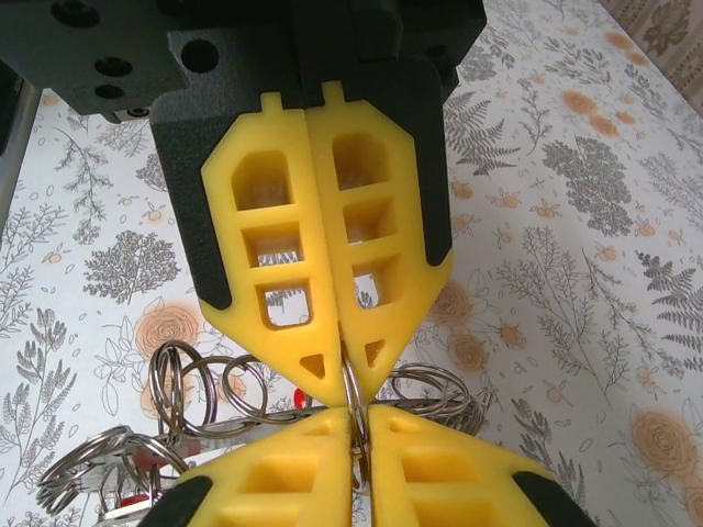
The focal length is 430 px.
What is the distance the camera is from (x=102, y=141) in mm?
359

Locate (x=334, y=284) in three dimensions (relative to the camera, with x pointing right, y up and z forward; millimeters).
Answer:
(-4, -4, 87)

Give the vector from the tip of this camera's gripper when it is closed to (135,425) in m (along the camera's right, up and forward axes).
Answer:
(-0.129, -0.059, 0.155)

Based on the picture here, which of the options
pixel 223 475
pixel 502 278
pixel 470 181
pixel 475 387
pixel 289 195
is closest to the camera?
pixel 223 475

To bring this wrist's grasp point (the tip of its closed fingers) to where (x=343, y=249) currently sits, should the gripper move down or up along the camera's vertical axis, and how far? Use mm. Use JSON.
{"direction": "up", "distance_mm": 38}

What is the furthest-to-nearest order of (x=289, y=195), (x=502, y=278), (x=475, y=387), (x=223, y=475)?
(x=502, y=278), (x=475, y=387), (x=289, y=195), (x=223, y=475)

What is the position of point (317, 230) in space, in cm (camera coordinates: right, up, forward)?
(-0.7, 0.6, 8.2)

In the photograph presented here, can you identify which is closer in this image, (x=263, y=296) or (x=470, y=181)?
(x=263, y=296)

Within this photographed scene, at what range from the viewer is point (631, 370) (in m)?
0.313

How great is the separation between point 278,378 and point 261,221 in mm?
213

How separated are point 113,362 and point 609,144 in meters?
0.498

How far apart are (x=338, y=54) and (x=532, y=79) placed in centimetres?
50.3

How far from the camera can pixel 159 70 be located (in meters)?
0.088

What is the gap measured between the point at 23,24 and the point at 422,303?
0.087 m

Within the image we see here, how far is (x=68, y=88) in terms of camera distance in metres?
0.087

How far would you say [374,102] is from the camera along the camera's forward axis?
0.080 m

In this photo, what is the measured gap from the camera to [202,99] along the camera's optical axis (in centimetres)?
7.5

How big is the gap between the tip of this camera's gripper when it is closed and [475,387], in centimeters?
21.8

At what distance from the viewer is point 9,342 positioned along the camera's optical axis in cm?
26.3

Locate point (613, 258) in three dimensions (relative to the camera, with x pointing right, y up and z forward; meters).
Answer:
(0.224, 0.004, 0.368)

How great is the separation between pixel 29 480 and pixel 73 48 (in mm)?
249

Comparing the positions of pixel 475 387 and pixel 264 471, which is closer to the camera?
pixel 264 471

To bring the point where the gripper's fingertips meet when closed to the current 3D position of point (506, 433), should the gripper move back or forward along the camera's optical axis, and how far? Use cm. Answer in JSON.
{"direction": "forward", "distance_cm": 18.3}

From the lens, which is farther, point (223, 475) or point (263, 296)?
point (263, 296)

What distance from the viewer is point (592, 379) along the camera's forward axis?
30.5 cm

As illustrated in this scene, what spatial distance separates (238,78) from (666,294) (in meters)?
0.401

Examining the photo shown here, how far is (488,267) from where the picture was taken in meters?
0.344
